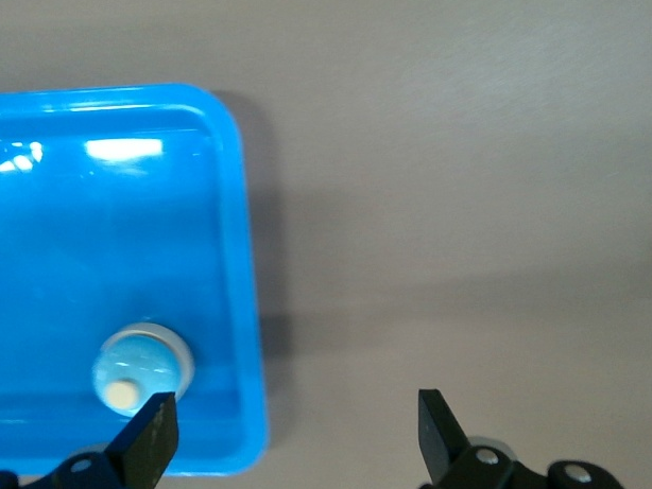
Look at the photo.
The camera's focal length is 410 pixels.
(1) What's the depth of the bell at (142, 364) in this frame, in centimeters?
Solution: About 26.6 cm
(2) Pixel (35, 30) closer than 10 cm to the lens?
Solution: Nope
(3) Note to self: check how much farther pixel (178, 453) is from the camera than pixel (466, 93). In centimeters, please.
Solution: About 4.1 cm
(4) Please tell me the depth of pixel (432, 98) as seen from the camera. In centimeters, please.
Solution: About 25.3 cm
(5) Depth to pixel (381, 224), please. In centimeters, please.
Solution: About 27.2 cm
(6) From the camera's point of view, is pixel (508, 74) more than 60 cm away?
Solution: Nope
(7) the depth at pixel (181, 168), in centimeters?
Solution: About 26.6 cm
